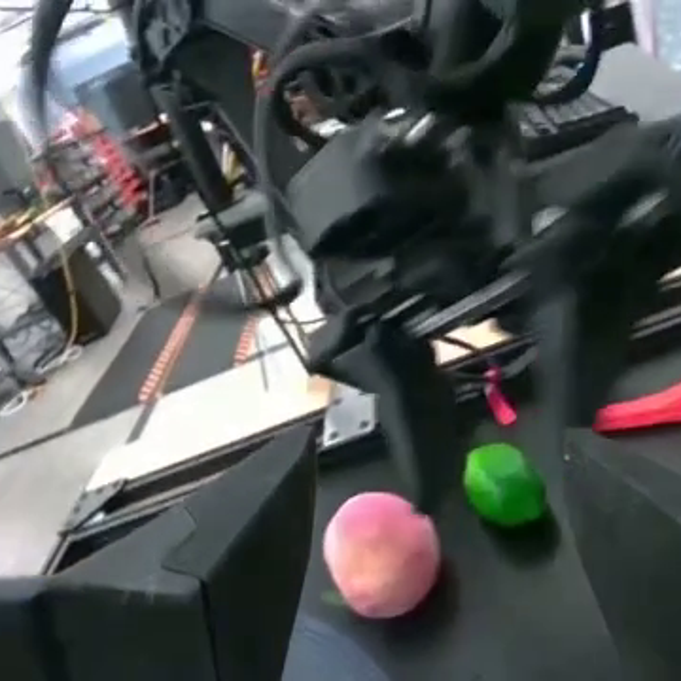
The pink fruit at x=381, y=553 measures 2.9 inches across.
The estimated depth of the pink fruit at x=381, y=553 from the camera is 14.6 inches.
